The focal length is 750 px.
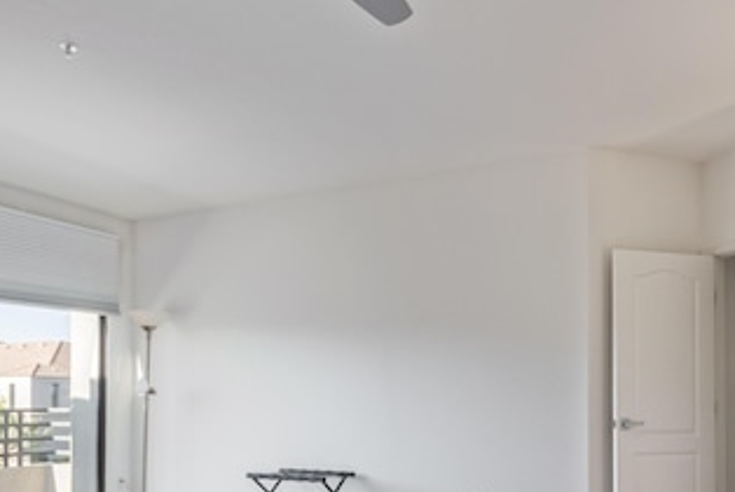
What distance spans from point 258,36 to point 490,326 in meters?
2.51

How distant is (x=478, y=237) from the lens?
5142mm

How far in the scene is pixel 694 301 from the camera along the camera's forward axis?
475cm

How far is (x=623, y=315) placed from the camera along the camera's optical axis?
4594 millimetres

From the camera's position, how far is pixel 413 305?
17.4 ft

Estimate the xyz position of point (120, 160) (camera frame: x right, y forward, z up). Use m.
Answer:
(-1.62, 5.08, 0.54)

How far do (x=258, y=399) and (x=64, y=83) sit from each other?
2.86 meters

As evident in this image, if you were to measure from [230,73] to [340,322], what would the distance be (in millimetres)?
2330

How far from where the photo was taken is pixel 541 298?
4854mm

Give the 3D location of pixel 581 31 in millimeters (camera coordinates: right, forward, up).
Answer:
(912, 3313, 893)

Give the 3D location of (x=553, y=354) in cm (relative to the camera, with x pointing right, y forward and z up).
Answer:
(120, 475, -71)

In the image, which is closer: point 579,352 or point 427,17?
point 427,17

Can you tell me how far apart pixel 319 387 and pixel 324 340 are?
0.35 m

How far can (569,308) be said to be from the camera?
4.75 metres

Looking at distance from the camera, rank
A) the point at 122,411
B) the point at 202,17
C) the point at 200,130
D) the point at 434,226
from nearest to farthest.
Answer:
the point at 202,17
the point at 200,130
the point at 434,226
the point at 122,411

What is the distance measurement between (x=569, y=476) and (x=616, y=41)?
2.60m

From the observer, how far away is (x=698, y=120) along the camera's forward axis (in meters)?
4.31

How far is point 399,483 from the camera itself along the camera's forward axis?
5.10 m

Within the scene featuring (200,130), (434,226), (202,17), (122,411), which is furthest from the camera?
(122,411)

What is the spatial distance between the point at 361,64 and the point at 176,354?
3533 millimetres

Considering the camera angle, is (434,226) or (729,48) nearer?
(729,48)

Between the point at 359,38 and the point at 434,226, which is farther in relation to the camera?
the point at 434,226

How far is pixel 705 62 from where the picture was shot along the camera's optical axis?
3.59 meters
